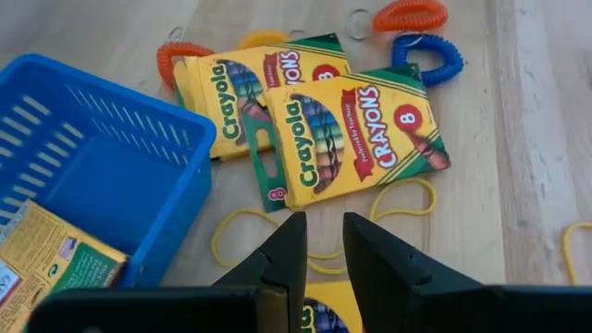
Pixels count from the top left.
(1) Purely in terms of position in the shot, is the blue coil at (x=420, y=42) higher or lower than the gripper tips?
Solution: Higher
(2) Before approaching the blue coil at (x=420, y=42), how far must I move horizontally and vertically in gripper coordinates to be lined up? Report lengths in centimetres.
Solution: Right 7.9 cm, up 6.9 cm
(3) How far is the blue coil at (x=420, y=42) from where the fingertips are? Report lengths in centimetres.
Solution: 17.7 cm
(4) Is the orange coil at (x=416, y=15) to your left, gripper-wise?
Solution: No
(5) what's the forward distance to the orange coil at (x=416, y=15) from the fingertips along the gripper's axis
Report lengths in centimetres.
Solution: 15.4 cm
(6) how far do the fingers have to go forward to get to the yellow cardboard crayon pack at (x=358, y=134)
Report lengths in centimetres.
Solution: 7.2 cm
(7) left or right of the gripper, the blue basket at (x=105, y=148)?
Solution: Left
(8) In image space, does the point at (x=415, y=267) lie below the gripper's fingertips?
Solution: Yes
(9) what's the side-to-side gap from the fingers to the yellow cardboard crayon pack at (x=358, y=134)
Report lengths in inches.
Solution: Right 0.9 in
